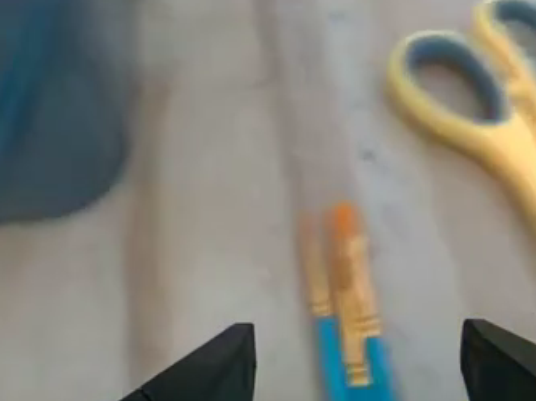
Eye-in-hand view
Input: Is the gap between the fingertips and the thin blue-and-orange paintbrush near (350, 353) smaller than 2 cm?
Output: No.
